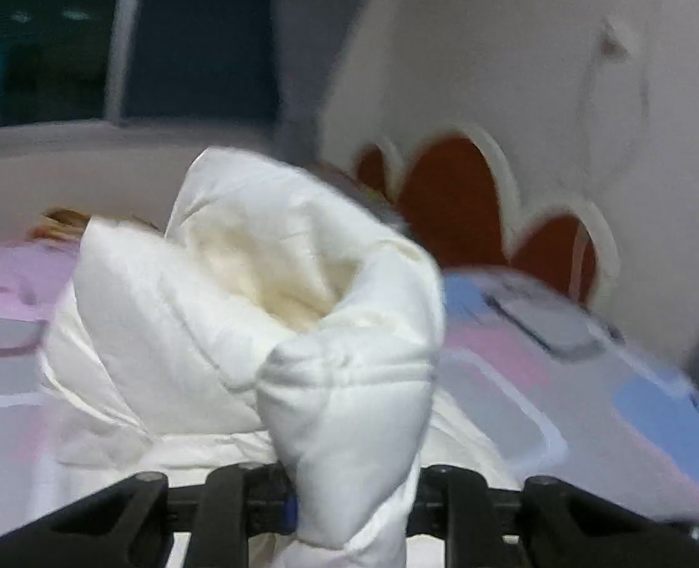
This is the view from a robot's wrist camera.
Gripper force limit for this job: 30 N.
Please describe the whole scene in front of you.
You are in a bedroom, with black gripper jaws at the bottom of the view and a puffy white fabric item bunched up between them. Behind it is a bed with a grey, pink and blue patterned sheet and a reddish-brown headboard with rounded, pale-edged shapes. A window and a dark curtain are at the back left, and the wall is pale.
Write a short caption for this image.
A gripper holding puffy white fabric above a bed.
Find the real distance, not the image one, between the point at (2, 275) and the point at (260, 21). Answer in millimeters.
1644 mm
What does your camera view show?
A bunched-up piece of white padded fabric is held up by black gripper jaws over a bed with a colourful patterned sheet.
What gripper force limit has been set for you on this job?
The gripper force limit is 30 N.
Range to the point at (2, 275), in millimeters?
703 mm
